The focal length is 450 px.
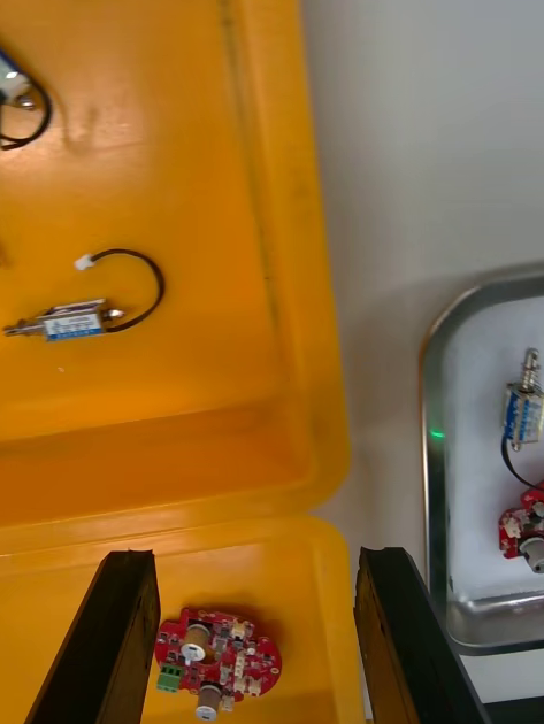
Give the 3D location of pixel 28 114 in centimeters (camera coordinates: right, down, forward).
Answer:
(-10.3, -10.5, 18.4)

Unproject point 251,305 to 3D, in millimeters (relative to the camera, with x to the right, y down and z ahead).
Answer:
(-10, -28, 225)

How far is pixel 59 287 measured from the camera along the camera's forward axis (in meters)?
0.22

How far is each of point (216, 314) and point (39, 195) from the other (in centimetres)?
9.7

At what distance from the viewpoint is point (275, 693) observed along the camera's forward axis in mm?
354

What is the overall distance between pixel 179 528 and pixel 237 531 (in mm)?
25

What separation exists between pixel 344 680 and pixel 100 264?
25.2 centimetres

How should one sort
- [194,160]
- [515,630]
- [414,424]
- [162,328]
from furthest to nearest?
[515,630], [414,424], [162,328], [194,160]

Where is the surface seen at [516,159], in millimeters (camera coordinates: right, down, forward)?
(112, -93, 205)

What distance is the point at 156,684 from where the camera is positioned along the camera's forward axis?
0.32m

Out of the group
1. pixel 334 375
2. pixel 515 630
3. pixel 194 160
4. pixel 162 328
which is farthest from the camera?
pixel 515 630

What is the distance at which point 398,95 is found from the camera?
0.631 ft

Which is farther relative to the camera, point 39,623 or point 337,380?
point 39,623

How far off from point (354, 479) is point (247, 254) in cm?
15.0

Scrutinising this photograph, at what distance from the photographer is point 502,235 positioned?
219mm

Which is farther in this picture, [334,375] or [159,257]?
[159,257]

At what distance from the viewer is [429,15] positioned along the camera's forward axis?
0.18m

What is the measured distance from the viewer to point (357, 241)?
0.712 feet

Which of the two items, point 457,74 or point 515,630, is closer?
point 457,74

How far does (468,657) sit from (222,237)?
36.8cm

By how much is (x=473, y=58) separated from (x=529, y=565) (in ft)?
1.00

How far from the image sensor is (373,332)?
0.776 ft

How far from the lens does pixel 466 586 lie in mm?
313
